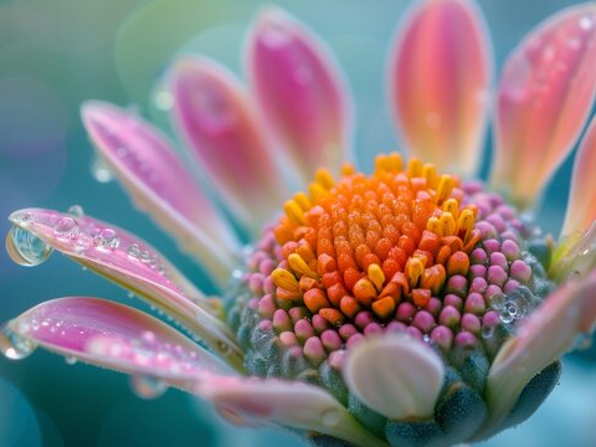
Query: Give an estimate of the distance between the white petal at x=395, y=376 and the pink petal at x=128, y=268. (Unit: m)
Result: 0.025 meters
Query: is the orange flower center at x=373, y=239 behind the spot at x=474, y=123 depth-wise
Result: no
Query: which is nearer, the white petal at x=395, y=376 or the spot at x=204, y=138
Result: the white petal at x=395, y=376
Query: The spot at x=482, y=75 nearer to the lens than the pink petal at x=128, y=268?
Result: no
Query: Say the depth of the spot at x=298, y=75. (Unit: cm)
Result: 14.4 centimeters
